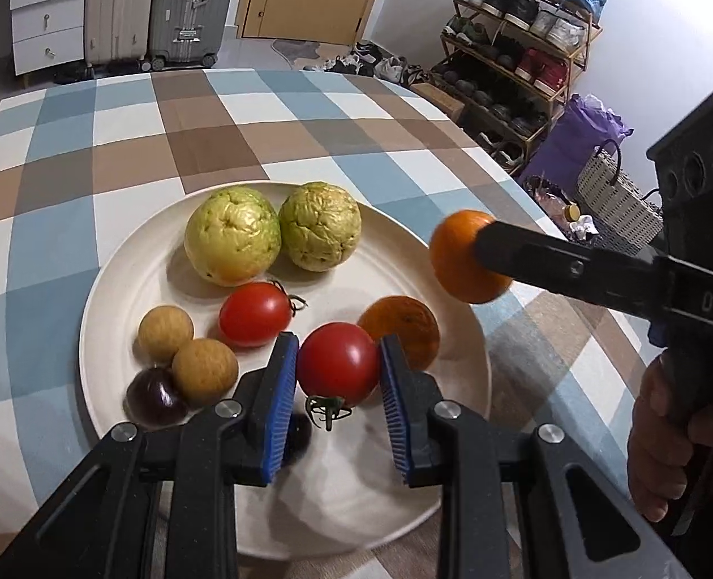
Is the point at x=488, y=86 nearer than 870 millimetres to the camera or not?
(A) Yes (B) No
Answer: B
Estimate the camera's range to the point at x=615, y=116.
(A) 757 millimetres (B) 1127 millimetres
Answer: B
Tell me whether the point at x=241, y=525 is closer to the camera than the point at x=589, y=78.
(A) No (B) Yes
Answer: B
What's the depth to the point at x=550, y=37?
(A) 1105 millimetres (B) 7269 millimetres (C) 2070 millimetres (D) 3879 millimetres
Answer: A
